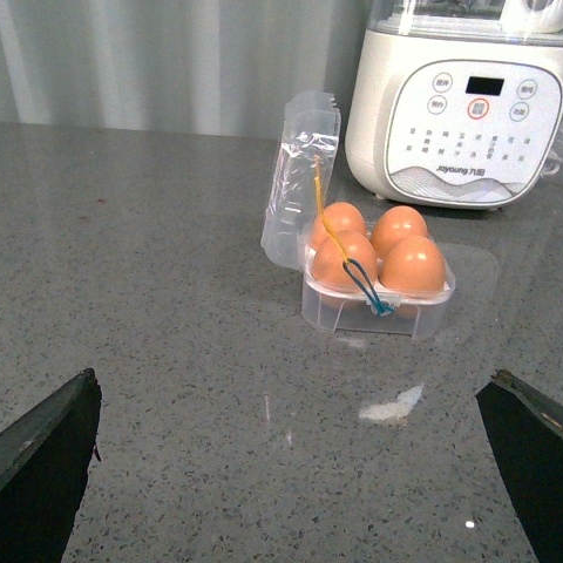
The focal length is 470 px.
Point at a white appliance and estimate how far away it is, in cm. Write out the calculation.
Location: (463, 82)
Edge pixels: (358, 75), (561, 113)
Apparent span = sqrt((561 - 358)^2 + (113 - 75)^2) = 207 px
Physical span: about 19.2 cm
Depth = focal length * physical span / apparent span = 470 * 19.2 / 207 = 43.6 cm
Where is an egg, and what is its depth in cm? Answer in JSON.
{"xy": [344, 216], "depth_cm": 33.0}
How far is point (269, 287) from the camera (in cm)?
35.8
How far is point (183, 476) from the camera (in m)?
0.22
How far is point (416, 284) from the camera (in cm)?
29.7
